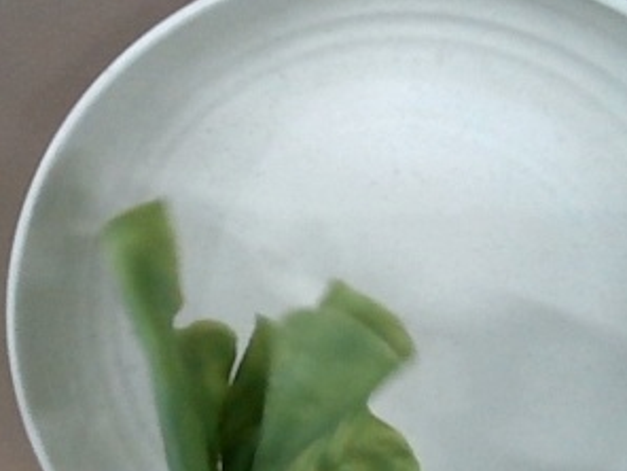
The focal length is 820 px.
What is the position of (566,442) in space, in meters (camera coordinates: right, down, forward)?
(0.066, 0.054, 0.218)

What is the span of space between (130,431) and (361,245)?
3.39 inches

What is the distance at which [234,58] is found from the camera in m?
0.191

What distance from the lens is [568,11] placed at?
17.7 cm

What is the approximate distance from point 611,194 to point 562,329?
3.7 centimetres

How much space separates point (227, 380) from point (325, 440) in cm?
2.5

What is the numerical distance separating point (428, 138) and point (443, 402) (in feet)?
0.236

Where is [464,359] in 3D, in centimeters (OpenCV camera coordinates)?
(3.9, 3.2, 21.6)

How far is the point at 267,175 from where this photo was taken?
204 millimetres

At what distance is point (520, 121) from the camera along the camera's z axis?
19.1 cm

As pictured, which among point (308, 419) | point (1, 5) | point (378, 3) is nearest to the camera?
point (308, 419)

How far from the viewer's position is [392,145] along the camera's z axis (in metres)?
0.198

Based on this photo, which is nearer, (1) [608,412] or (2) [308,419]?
(2) [308,419]

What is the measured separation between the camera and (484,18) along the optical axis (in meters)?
0.181

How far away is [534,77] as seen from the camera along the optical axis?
0.609 ft

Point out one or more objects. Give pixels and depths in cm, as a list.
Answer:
- beige plate [587, 215]: 19.6 cm

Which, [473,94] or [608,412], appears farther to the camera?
[608,412]

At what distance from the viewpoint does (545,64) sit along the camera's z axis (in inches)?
7.23
